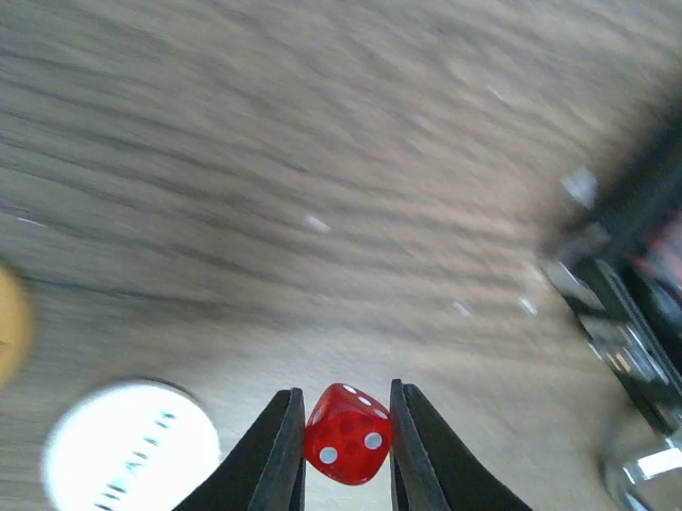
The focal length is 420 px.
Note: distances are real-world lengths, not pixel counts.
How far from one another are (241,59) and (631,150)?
179 mm

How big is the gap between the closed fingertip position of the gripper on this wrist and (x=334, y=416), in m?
0.007

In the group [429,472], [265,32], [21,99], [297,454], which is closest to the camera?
[429,472]

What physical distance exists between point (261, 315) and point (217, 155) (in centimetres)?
5.5

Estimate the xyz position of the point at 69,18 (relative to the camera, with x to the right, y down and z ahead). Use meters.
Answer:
(-0.081, -0.070, 0.121)

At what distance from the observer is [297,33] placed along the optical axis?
0.465 ft

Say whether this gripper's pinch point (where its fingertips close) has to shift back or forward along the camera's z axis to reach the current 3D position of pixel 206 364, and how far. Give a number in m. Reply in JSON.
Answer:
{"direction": "forward", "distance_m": 0.043}

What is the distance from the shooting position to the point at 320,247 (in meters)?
0.148

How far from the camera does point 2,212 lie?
11.8cm

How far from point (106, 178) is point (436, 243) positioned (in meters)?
0.116

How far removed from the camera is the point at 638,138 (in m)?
0.195

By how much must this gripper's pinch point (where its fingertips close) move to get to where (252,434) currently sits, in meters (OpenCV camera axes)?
(-0.016, -0.006, -0.026)

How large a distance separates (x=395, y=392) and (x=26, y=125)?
0.414 ft

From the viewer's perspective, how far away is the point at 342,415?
89 mm

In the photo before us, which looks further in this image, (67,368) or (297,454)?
(67,368)

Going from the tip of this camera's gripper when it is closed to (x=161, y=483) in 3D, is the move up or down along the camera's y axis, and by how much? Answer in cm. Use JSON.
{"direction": "down", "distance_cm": 3.8}

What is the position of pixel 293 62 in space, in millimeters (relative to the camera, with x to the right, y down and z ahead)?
(-18, -67, 142)

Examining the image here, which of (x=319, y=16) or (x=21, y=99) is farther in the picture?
(x=319, y=16)

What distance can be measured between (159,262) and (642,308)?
0.568 ft

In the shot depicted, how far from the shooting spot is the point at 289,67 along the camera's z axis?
0.464 feet

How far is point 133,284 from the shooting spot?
130mm

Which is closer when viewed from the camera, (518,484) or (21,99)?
(21,99)

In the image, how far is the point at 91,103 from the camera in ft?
0.405

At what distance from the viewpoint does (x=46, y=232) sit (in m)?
0.122

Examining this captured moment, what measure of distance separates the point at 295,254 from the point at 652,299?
0.430 feet

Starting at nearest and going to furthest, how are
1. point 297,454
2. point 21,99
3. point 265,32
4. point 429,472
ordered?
point 429,472 → point 297,454 → point 21,99 → point 265,32

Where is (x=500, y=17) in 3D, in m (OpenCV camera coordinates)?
(0.063, -0.098, 0.167)
